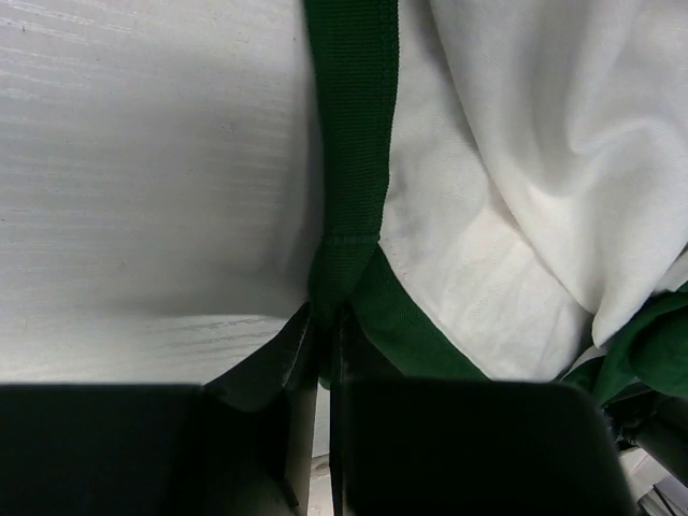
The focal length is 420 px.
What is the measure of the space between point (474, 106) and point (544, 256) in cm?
8.2

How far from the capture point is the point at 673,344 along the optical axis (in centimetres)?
18.5

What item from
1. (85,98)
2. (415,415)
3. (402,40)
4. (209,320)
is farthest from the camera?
(209,320)

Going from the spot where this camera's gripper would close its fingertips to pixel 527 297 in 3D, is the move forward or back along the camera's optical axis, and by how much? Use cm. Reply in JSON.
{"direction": "forward", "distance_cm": 4.4}

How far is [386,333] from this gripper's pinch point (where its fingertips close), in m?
0.025

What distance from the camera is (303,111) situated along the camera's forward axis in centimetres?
11.1

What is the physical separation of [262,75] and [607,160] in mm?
105

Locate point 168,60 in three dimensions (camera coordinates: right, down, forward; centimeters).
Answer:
(-3.8, -4.5, 9.1)

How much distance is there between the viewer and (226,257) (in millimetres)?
123

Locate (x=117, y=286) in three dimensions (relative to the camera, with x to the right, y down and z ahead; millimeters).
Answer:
(-60, 6, 113)

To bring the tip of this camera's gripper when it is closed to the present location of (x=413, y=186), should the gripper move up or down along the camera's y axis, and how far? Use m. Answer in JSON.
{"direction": "up", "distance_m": 0.043}

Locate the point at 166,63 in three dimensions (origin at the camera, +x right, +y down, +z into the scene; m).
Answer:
(-0.038, -0.044, 0.092)

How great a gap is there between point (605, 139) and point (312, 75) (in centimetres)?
8.4

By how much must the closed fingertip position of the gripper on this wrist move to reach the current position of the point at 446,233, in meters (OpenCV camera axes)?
(0.046, -0.028, 0.009)

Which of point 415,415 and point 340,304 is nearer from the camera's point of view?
point 415,415

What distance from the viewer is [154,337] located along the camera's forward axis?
0.416 feet

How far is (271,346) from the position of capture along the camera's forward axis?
0.330 ft

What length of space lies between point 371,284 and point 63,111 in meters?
0.098

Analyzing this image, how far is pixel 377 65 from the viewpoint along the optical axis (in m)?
0.107

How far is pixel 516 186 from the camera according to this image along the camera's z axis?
0.141 metres

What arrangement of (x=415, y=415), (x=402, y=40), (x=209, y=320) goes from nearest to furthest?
1. (x=415, y=415)
2. (x=402, y=40)
3. (x=209, y=320)

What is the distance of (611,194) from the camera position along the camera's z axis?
14.1 cm

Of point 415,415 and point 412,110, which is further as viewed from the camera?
point 412,110

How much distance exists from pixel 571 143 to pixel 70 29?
0.406 feet

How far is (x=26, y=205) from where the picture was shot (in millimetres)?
94

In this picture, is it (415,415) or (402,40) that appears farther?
(402,40)

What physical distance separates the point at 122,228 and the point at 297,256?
0.051 meters
